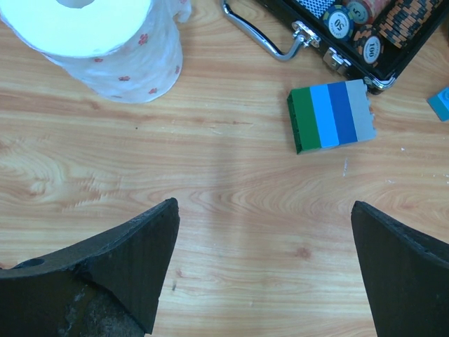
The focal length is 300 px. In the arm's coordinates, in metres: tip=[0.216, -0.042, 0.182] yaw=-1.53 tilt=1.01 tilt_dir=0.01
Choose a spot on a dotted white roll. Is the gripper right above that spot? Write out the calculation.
Dotted white roll: pixel (105, 42)
Spot straight below the gripper: (255, 206)
Gap right in the image ~ -0.110 m
Gap up in the image ~ 0.113 m
Image right, in the arm's axes = (cos(yaw), sin(yaw)) = (cos(-1.53), sin(-1.53)) = (0.041, -0.999)
Image up, in the arm's axes = (-sin(yaw), cos(yaw)) = (0.999, 0.041)
Move = gap right * image right + gap up * image up = -0.110 * (0.041, -0.999) + 0.113 * (0.999, 0.041) = (0.108, 0.115) m
Goal = tip + move = (0.216, -0.042) + (0.108, 0.115) = (0.324, 0.073) m
Distance to move = sqrt(0.108**2 + 0.115**2) = 0.158 m
Lined up (within 0.02 m)? 0.158 >= 0.02, so no
